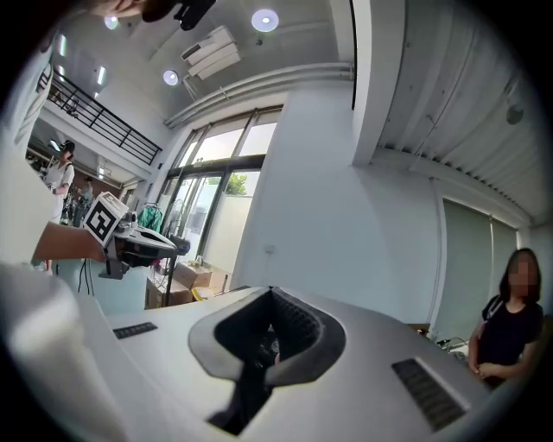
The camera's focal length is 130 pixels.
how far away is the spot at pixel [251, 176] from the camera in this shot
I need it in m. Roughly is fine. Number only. 2.2
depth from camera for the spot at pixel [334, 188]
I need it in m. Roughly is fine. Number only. 1.4
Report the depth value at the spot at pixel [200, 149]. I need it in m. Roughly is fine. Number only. 3.1
